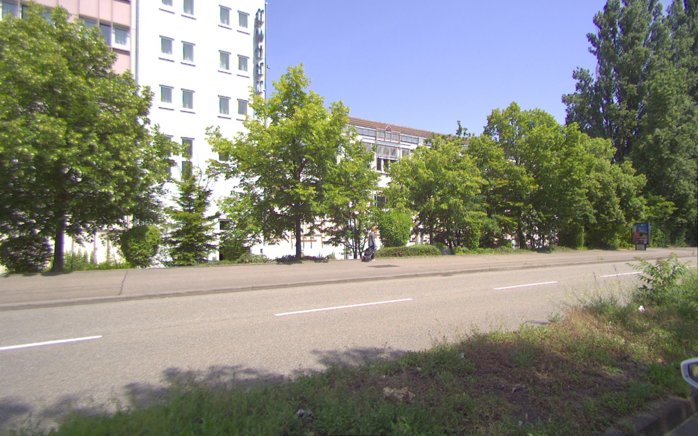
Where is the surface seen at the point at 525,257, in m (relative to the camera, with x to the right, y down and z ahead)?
(9.32, 1.90, 19.16)

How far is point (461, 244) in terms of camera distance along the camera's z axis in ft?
80.1

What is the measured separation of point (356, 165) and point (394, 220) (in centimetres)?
378

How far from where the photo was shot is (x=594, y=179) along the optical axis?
27.9 m

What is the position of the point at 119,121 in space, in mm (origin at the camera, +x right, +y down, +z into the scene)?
(-8043, -3309, 12377)

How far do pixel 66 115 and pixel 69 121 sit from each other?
1670 mm

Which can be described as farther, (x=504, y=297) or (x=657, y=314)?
(x=504, y=297)

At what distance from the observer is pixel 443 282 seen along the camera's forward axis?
10742 millimetres

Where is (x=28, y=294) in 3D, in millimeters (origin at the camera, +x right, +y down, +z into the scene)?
(-7444, 1633, 8256)

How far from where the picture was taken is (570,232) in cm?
2886

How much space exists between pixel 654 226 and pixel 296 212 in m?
38.0

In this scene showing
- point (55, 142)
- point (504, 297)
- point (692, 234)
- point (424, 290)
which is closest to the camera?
point (504, 297)

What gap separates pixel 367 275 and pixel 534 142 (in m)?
18.3

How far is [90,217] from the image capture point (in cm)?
1255

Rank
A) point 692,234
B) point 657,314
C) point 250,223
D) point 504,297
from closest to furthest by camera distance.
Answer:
point 657,314 → point 504,297 → point 250,223 → point 692,234

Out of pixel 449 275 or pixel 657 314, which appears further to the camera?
pixel 449 275

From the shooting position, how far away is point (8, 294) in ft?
27.0

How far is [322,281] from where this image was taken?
11.2 meters

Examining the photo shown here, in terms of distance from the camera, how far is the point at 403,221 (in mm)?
19580

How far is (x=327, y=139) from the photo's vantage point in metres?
14.6

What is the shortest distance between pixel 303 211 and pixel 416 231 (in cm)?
1291

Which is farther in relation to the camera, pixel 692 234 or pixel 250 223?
pixel 692 234

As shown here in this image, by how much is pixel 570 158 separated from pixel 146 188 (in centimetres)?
2416
